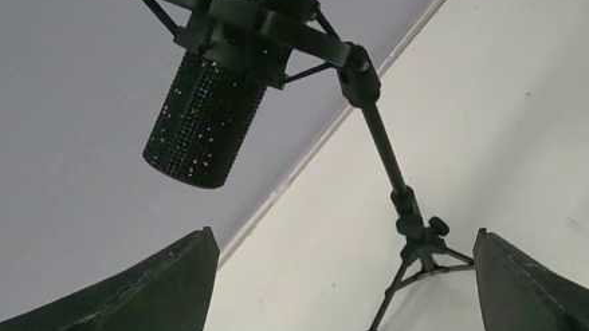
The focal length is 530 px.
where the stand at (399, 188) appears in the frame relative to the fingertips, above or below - above
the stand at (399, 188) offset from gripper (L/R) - 3.1 centimetres to the right
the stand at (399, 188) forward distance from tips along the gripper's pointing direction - 17.9 centimetres
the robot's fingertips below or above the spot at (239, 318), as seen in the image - above
